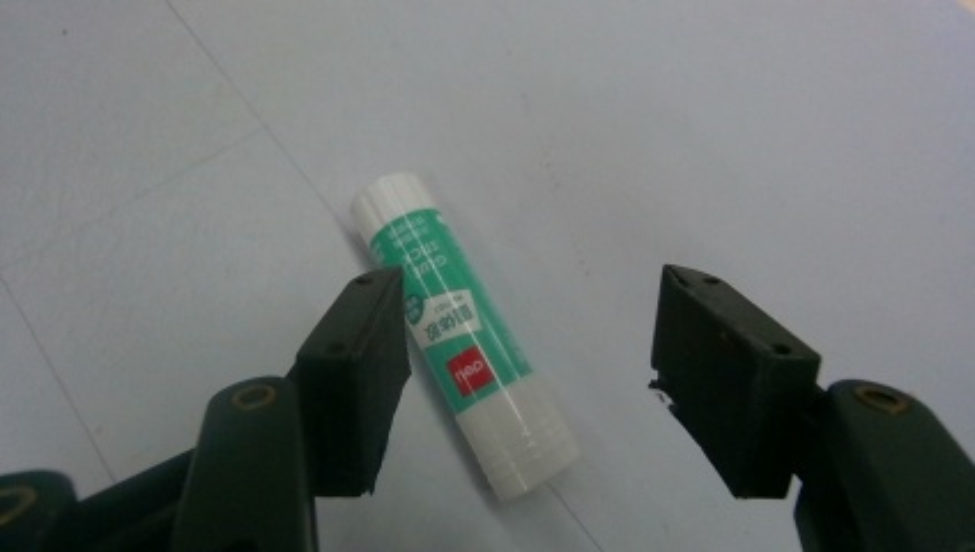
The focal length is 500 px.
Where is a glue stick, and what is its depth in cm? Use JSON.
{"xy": [461, 346], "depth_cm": 13.7}
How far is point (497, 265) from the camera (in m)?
0.172
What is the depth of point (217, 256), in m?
0.163
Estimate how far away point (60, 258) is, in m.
0.157
